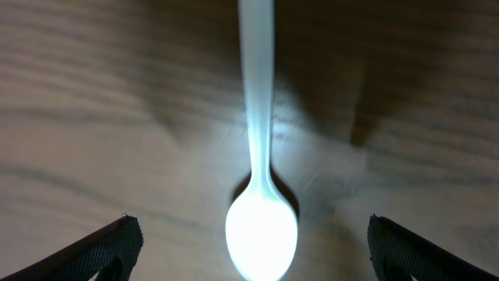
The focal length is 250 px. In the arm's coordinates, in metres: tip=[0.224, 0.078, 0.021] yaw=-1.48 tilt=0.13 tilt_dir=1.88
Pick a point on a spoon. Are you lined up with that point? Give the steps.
Spoon: pixel (260, 222)
Where the gripper would land: (258, 176)
Gap right in the image ≈ 0.002 m
Gap up in the image ≈ -0.029 m
Image right, in the arm's axes = (cos(yaw), sin(yaw)) = (cos(-1.48), sin(-1.48)) = (0.091, -0.996)
Image up, in the arm's axes = (-sin(yaw), cos(yaw)) = (0.996, 0.091)
Move = gap right × image right + gap up × image up = 0.002 × (0.091, -0.996) + (-0.029) × (0.996, 0.091) = (-0.029, -0.005) m
Target = tip + move = (0.224, 0.078) + (-0.029, -0.005) = (0.195, 0.073) m
Distance to move = √((-0.029)² + (-0.005)²) = 0.029 m
Lined up (within 0.02 m)? 0.029 ≥ 0.02, so no
